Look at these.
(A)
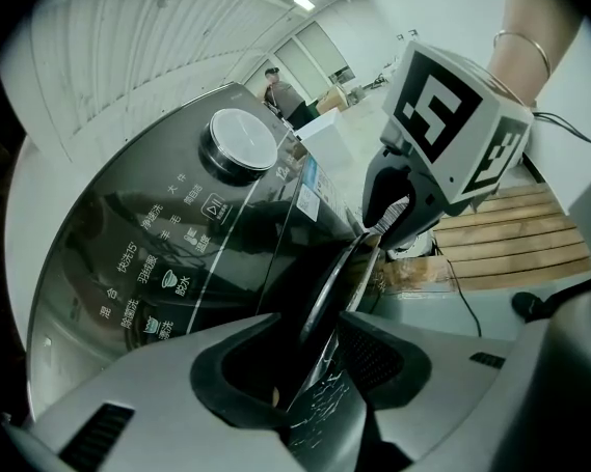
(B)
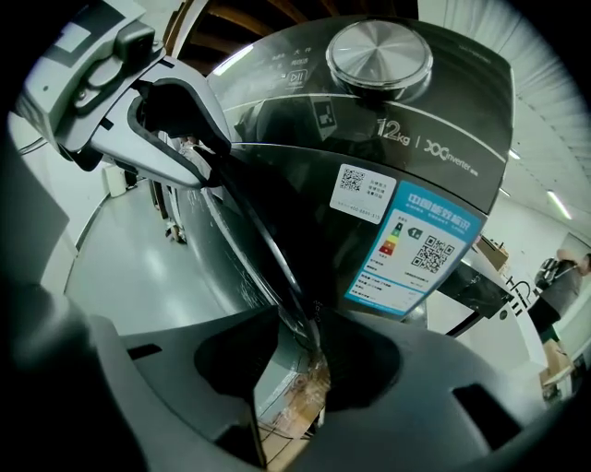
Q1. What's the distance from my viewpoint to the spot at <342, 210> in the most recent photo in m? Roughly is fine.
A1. 0.1

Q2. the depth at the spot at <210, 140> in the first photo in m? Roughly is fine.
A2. 0.1

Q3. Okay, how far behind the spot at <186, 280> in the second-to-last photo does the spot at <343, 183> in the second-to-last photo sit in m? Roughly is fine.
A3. 1.8

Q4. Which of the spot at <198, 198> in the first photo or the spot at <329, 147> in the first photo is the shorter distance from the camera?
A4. spot at <198, 198> in the first photo

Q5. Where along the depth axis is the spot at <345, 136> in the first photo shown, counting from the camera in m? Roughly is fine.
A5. 2.0

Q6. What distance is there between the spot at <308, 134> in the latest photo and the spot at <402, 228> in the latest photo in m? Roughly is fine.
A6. 0.1

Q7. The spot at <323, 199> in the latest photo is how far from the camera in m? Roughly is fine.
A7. 0.1

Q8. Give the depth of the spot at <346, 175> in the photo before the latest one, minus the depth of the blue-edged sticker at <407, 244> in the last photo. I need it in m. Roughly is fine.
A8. 1.9

